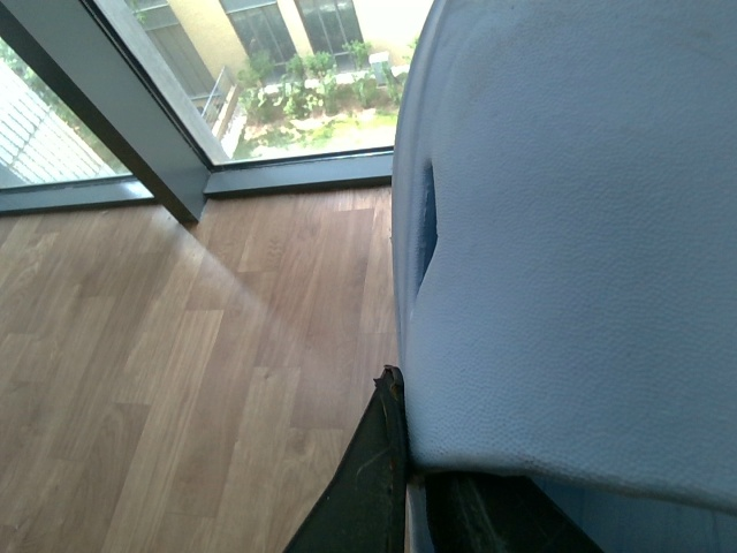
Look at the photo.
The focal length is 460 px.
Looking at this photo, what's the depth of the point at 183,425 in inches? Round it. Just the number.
34
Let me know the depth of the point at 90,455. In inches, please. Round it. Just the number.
35
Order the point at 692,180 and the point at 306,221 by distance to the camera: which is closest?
point at 692,180
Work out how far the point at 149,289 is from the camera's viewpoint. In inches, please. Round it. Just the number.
43
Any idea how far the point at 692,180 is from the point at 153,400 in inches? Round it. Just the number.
40
